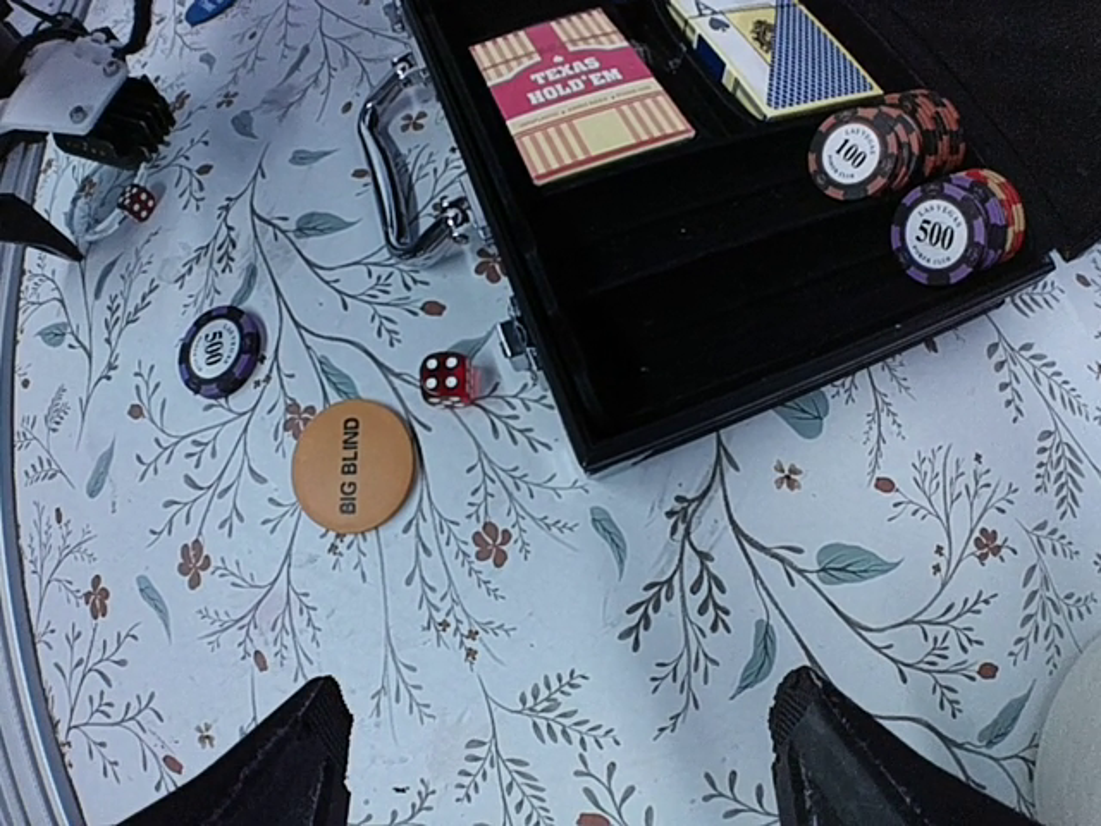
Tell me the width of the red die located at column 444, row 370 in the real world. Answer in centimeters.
1.7 cm
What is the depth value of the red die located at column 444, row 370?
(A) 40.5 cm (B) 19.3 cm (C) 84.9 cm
(B) 19.3 cm
